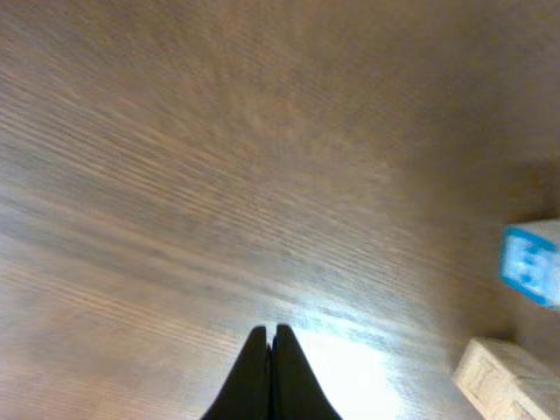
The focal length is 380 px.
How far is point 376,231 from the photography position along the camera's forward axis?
0.564ft

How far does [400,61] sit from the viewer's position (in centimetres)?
15.0

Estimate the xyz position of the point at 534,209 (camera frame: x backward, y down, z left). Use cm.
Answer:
(-18.3, 0.0, -12.3)

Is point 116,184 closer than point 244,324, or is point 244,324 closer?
point 116,184

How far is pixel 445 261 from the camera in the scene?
7.24 inches

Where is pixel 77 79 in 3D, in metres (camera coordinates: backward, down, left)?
(-0.132, -0.046, 0.072)

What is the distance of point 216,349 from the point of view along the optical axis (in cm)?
17.6

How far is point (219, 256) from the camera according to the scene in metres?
0.162

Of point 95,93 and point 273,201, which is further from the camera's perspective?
point 273,201

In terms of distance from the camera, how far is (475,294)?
193 mm

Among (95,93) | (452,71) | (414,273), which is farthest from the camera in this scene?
(414,273)

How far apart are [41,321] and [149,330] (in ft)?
0.146

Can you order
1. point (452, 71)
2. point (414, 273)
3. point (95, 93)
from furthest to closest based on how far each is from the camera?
point (414, 273), point (452, 71), point (95, 93)

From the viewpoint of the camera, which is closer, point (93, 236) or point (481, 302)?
point (93, 236)

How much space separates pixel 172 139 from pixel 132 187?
2.5cm

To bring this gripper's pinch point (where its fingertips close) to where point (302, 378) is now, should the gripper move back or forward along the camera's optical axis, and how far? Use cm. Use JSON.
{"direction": "back", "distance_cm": 2.9}

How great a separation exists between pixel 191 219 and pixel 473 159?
0.413 ft

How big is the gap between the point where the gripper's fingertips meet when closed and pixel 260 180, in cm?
7.6

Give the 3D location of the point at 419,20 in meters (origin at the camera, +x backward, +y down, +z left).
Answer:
(-0.147, -0.074, -0.054)

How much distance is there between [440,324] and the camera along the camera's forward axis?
0.640 feet

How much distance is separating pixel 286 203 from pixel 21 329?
12.4 centimetres

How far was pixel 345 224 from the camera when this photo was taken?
6.62 inches

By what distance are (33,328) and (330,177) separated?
0.462 ft

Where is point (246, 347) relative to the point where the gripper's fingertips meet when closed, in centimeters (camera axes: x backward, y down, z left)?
(1.5, -0.5, 0.5)

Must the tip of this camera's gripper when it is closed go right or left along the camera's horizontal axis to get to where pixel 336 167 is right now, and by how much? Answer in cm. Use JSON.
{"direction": "right", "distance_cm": 2.6}

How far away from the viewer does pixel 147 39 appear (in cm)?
13.3

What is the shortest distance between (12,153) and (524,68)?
20.7 cm
